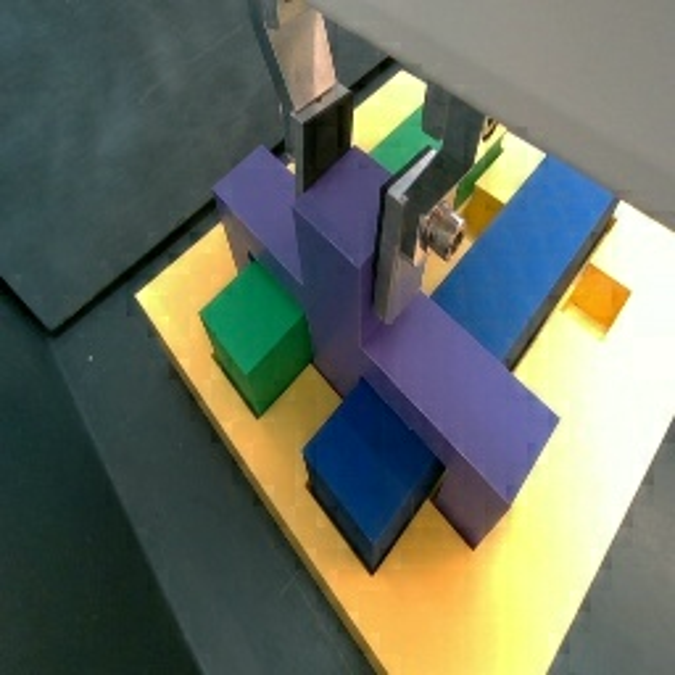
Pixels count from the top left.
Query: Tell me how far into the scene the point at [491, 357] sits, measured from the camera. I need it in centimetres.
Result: 14.8
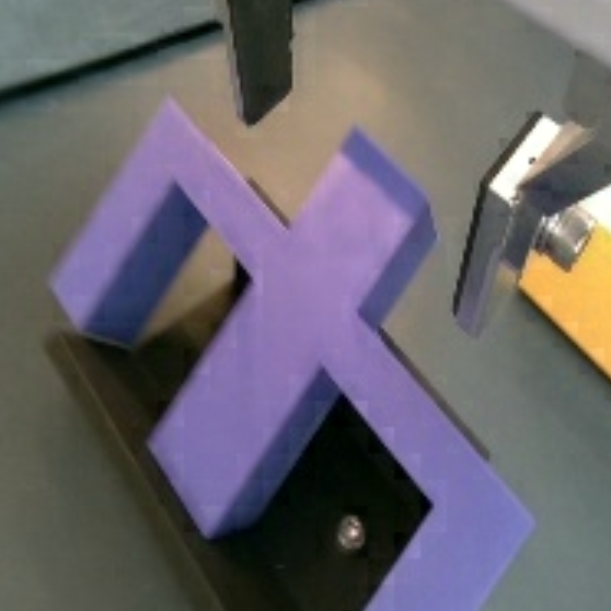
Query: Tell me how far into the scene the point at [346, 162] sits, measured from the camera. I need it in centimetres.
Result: 15.6
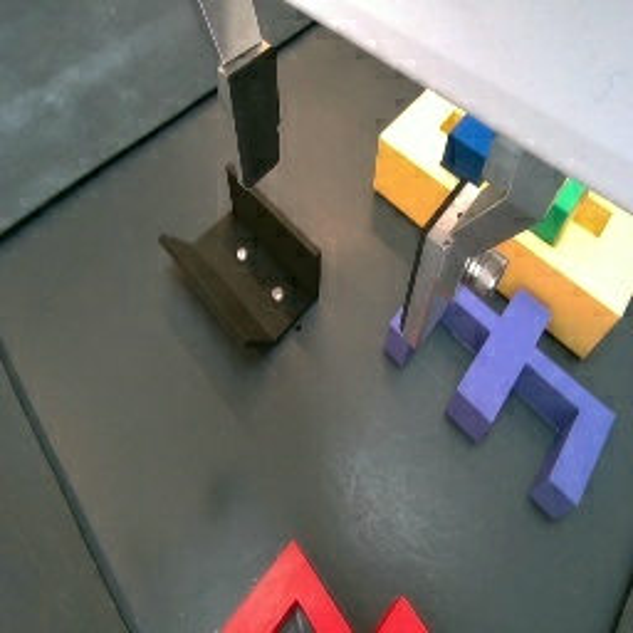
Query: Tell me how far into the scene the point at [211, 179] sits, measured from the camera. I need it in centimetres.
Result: 42.6
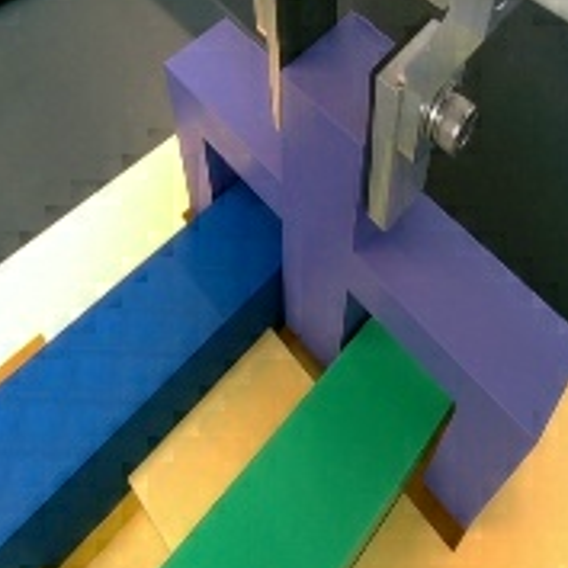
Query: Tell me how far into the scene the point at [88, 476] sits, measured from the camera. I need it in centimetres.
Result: 16.6
